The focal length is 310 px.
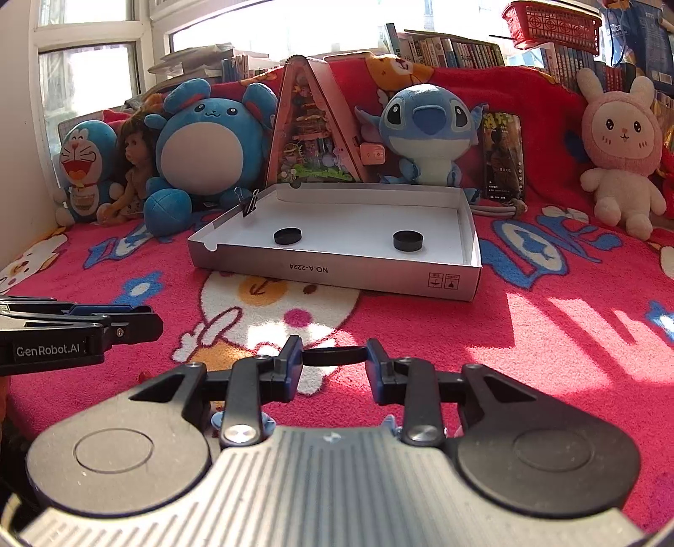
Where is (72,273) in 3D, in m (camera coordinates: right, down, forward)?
(-0.406, 0.009, 0.364)

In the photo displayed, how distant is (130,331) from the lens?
5.67 inches

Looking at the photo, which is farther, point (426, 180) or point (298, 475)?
point (426, 180)

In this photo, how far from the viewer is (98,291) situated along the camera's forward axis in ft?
1.022

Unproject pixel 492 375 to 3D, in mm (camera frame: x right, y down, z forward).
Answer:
(46, 31, 78)

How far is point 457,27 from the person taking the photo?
541mm

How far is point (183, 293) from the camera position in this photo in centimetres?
30.1

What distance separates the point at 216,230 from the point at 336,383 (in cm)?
26.0

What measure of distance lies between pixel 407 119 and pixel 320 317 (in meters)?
0.315

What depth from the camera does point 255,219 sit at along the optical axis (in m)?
0.444

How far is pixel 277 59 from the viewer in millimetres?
693

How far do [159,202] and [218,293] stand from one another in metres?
0.221

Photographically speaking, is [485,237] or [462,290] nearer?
[462,290]

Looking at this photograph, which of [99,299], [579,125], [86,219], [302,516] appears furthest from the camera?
[86,219]

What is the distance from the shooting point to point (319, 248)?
0.360 m

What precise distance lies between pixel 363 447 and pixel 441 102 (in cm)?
45.0

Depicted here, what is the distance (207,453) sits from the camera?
0.048m
